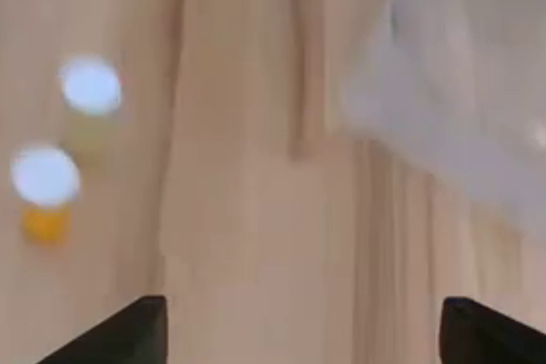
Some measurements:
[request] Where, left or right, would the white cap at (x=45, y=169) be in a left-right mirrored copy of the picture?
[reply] Right.
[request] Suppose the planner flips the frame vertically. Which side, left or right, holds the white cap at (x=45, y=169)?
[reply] Left.
